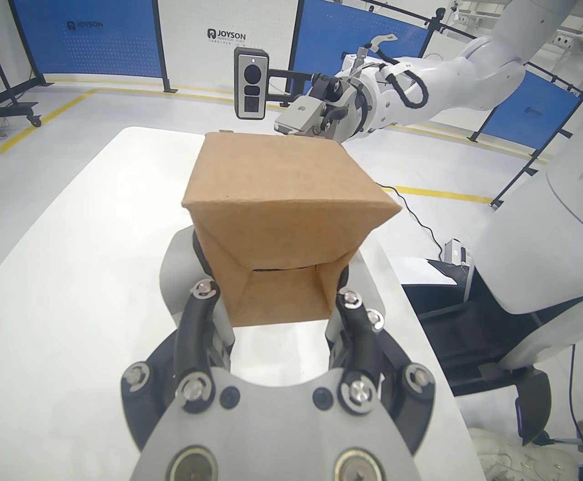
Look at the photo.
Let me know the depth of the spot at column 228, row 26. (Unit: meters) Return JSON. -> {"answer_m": 2.106}
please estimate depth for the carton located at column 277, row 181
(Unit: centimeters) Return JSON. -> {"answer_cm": 7.9}
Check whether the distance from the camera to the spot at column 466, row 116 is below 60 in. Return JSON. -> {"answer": false}
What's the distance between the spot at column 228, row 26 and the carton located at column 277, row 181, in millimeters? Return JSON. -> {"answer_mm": 3053}
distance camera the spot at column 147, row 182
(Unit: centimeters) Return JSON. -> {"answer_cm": 42.3}
